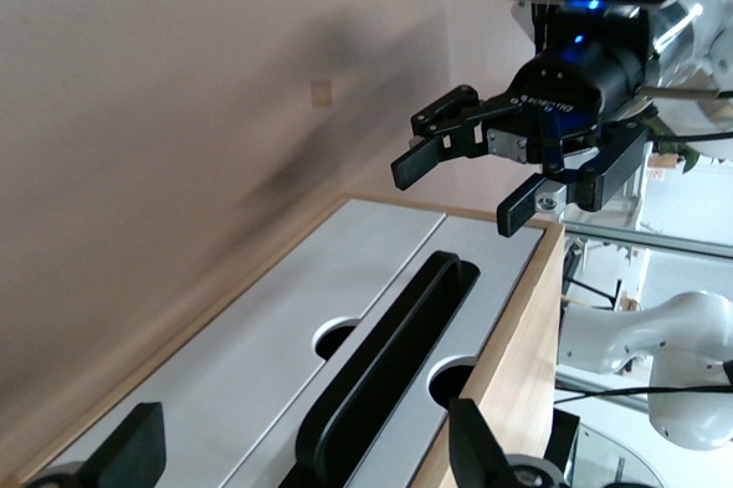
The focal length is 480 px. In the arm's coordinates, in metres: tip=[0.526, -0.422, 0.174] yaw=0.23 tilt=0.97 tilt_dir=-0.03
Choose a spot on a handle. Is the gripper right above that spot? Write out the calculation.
Handle: at (386, 383)
Spot straight below the gripper: (52, 286)
Error right in the picture ≈ 0.089 m
Error up in the picture ≈ -0.050 m
Picture right, in the arm's axes = (cos(yaw), sin(yaw)) = (cos(0.23), sin(0.23)) = (0.974, 0.228)
Picture up, in the arm's axes = (-sin(yaw), cos(yaw)) = (-0.228, 0.974)
Move = error right × picture right + error up × picture up = 0.089 × (0.974, 0.228) + (-0.050) × (-0.228, 0.974) = (0.098, -0.028) m
New position = tip + move = (0.526, -0.422) + (0.098, -0.028) = (0.624, -0.450) m
Length of the move = √(0.098² + (-0.028)²) = 0.102 m
Lined up (within 0.02 m)? 0.102 ≥ 0.02, so no
